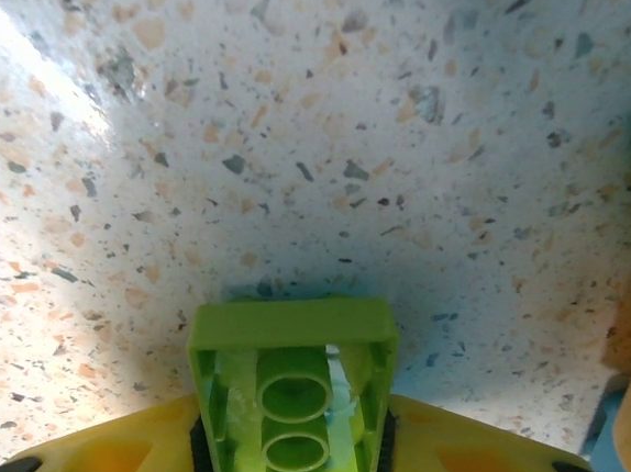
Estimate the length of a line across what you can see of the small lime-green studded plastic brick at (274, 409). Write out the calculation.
Actual size ≈ 3.1 cm
Opposite edges: (201, 409), (386, 409)
Apparent size = 386 − 201 = 185 px
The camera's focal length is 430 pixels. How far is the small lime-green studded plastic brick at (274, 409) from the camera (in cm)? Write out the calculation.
Depth = focal length × actual size / apparent size = 430 × 3.1 / 185 = 7.2 cm
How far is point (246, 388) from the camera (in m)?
0.076
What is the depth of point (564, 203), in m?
0.069
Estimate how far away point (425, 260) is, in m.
0.074
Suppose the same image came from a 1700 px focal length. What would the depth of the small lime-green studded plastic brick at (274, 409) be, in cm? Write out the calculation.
Depth = focal length × actual size / apparent size = 1700 × 3.1 / 185 = 28.5 cm
